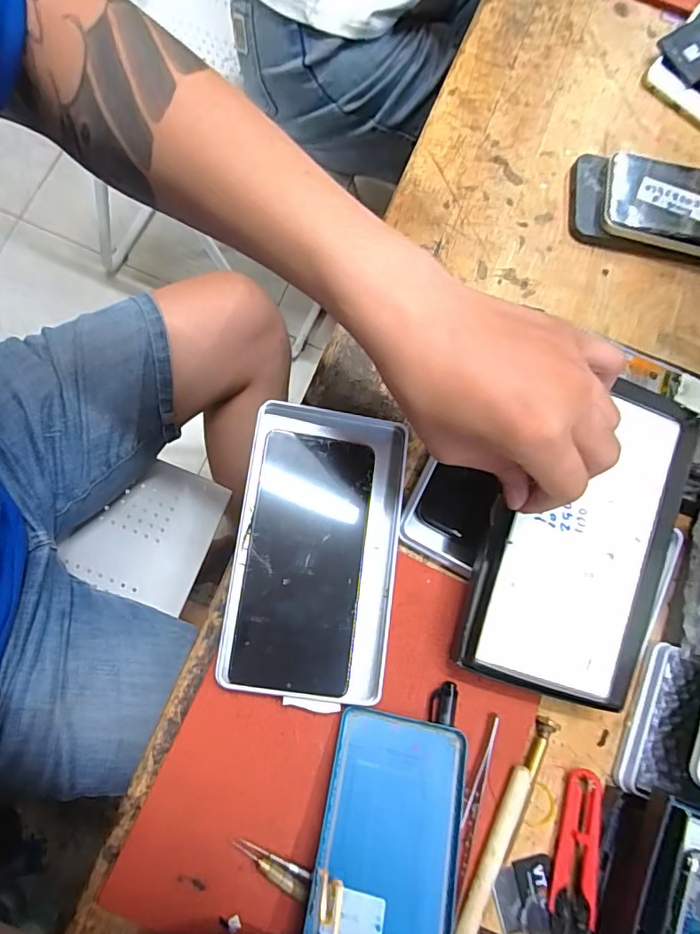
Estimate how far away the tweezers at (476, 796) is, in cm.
30.3
